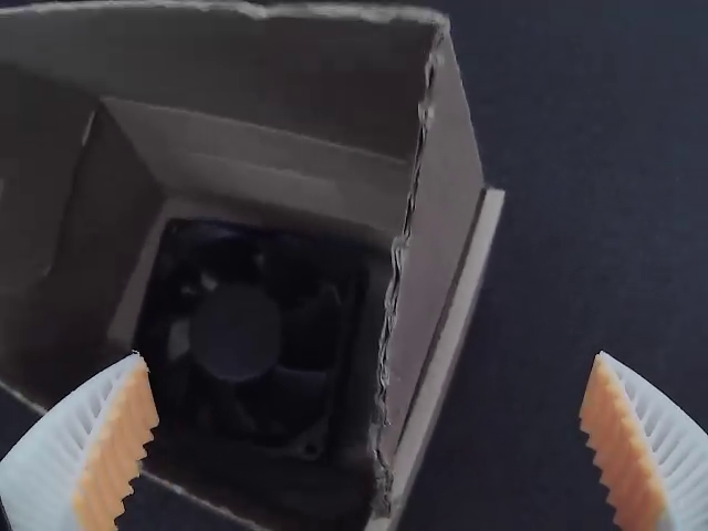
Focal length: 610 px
The spot at pixel (565, 17) is how far from the camera? Use millimeters. A rough figure will do. Number only.

346

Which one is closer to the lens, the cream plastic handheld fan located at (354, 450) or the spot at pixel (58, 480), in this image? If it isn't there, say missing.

missing

When you look at this picture and think about how far things are from the camera, which would you say is nearer, the spot at pixel (689, 44) or the spot at pixel (74, 166)?

spot at pixel (74, 166)

